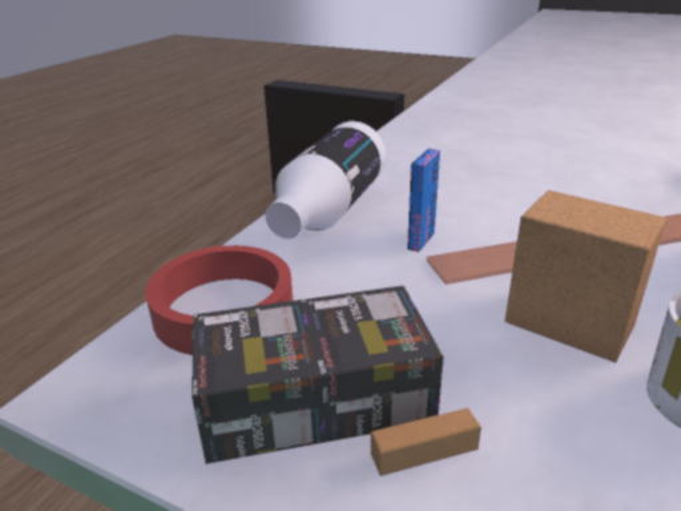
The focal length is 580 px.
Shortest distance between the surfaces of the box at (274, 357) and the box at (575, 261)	7.0 cm
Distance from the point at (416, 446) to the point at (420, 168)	20.8 cm
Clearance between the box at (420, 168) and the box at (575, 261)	8.7 cm
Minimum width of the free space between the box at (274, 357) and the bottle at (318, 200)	11.4 cm
